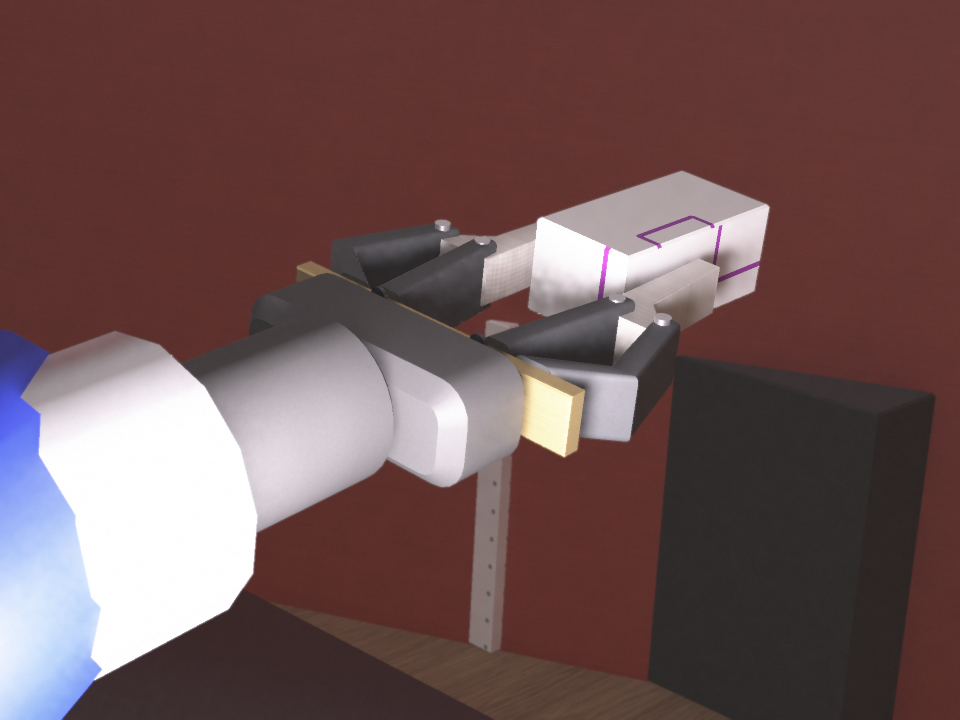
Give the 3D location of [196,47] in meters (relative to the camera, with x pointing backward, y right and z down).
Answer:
(-2.947, -0.486, -0.536)

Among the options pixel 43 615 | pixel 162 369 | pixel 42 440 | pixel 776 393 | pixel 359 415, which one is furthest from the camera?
pixel 776 393

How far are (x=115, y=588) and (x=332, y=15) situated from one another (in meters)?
2.592

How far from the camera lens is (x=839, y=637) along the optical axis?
2657 millimetres

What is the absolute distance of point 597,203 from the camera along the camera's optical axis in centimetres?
50.4

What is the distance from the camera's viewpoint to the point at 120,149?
305.0 cm

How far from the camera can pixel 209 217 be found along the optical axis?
3023 mm

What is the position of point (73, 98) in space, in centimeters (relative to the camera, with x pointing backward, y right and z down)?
(-305.7, -72.4, -46.6)

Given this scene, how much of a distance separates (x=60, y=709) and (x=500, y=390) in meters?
0.132

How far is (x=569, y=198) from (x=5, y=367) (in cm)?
246.3

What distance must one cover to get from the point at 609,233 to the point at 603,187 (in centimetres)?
229.2

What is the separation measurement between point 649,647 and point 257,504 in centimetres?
262.6

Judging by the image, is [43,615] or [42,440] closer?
[43,615]

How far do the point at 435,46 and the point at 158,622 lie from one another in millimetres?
2512

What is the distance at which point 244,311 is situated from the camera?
9.996 feet

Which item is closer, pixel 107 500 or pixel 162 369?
pixel 107 500

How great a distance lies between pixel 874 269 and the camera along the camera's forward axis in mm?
2641

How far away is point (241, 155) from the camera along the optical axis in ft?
9.743

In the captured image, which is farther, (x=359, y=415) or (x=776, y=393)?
(x=776, y=393)

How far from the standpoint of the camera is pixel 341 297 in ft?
1.422

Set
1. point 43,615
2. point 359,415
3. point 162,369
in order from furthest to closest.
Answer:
1. point 359,415
2. point 162,369
3. point 43,615

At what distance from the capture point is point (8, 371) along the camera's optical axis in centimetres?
34.4

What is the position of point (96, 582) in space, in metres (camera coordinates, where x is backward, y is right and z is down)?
(-0.329, -0.073, 0.043)
